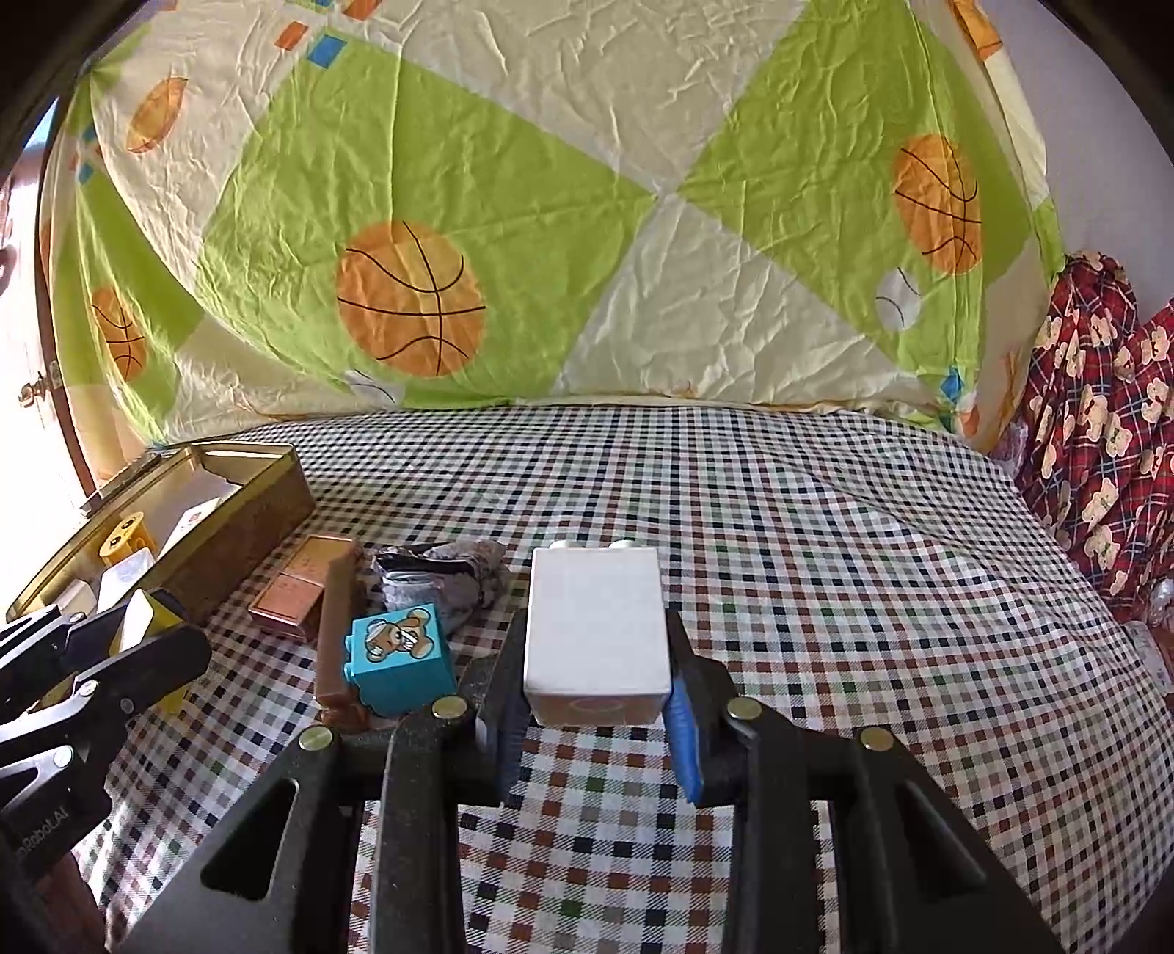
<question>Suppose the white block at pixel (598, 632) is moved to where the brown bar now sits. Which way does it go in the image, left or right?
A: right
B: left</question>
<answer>B</answer>
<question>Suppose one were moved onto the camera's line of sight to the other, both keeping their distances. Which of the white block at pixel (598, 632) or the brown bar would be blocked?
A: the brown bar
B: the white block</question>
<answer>A</answer>
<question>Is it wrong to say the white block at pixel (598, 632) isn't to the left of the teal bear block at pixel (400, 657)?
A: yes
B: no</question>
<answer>B</answer>
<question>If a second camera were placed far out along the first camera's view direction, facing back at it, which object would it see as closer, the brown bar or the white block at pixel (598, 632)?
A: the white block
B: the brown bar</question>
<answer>B</answer>
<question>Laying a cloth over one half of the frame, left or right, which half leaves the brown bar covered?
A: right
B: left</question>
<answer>B</answer>
